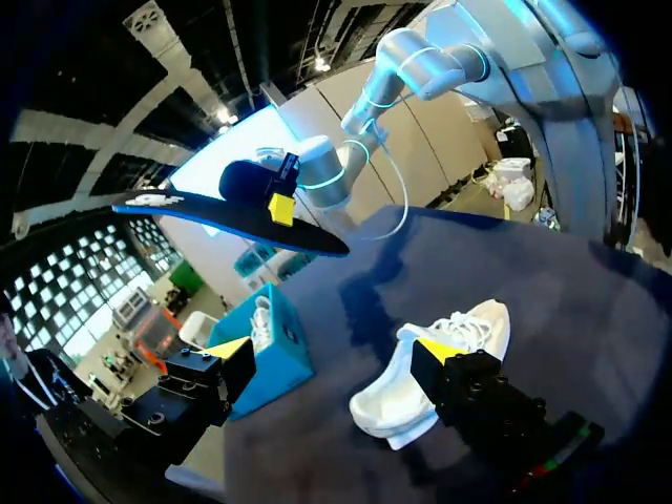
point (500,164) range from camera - 71.1 inches.
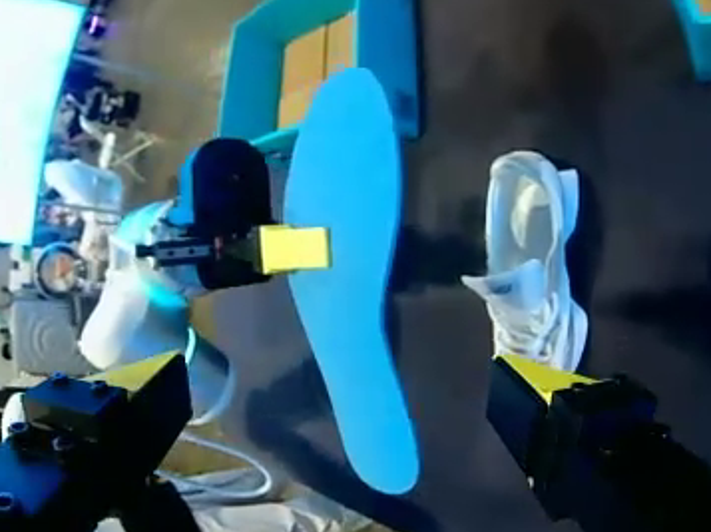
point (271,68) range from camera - 32.3 inches.
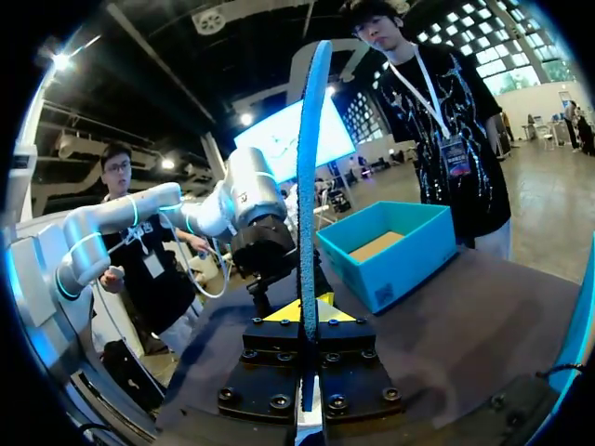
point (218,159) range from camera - 211.8 inches.
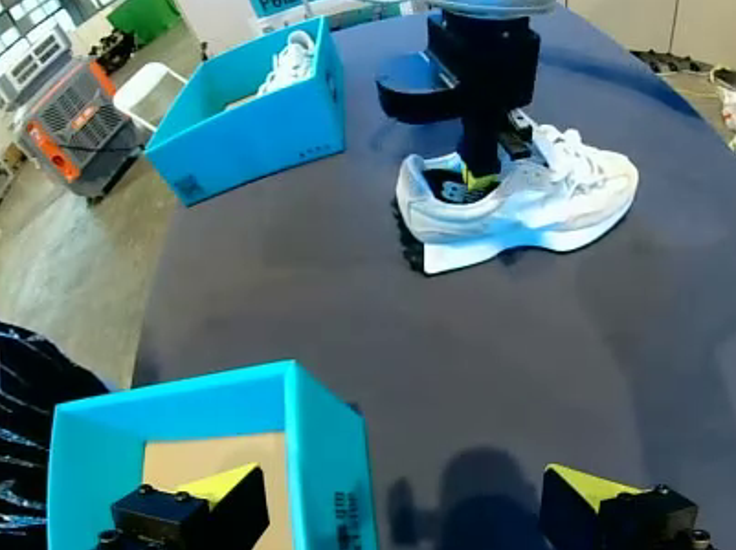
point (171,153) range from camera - 21.3 inches.
